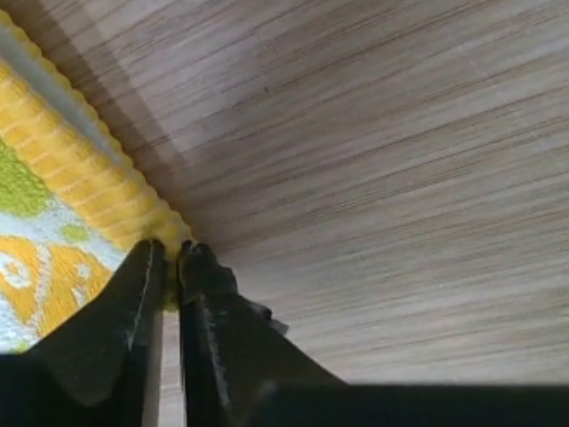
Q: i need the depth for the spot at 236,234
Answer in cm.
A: 14.5cm
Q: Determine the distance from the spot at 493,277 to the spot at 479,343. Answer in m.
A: 0.017m
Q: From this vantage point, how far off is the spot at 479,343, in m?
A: 0.146m
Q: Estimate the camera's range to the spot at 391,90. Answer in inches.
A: 4.7in
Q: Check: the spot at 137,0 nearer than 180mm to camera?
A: yes
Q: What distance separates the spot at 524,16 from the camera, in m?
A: 0.107m
